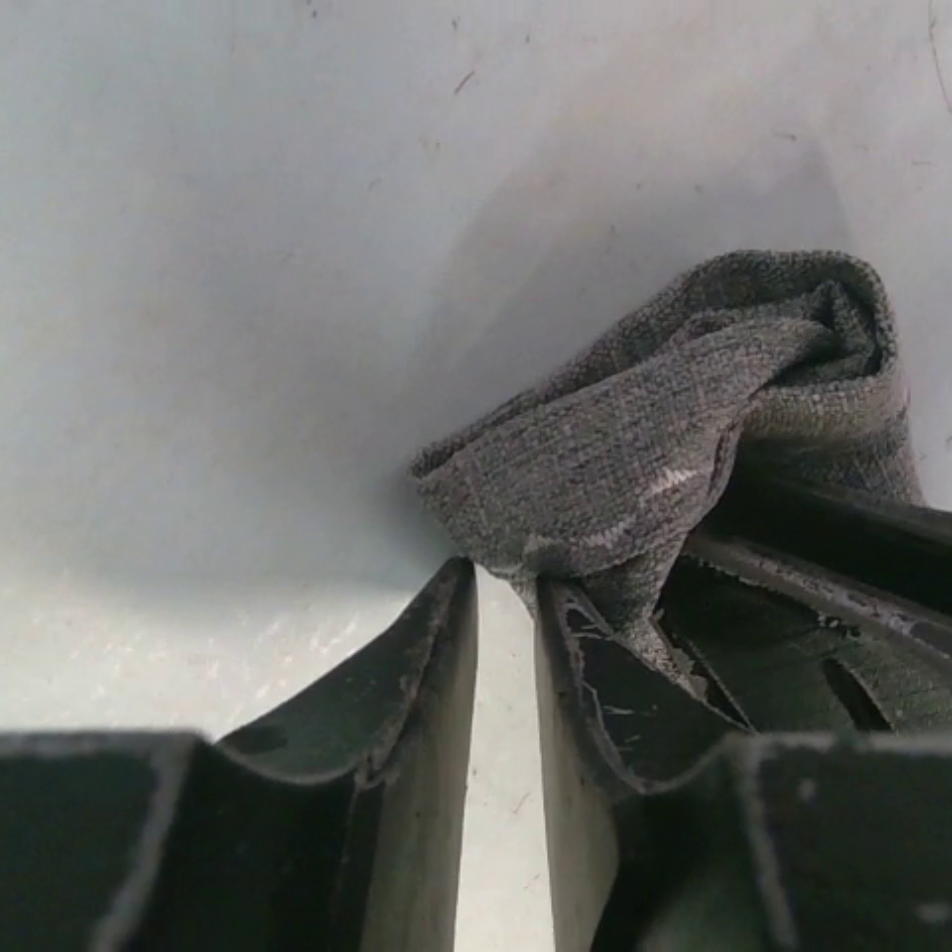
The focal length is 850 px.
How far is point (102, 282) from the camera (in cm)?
10.5
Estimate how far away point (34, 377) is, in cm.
10.6
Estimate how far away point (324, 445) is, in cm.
12.9
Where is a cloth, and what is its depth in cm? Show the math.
Pixel: (748, 375)
Edge pixels: (519, 585), (894, 333)
Apparent size = √((894 − 519)² + (585 − 333)²) = 452 px
Actual size ≈ 7.7 cm
Depth = focal length × actual size / apparent size = 850 × 7.7 / 452 = 14.5 cm
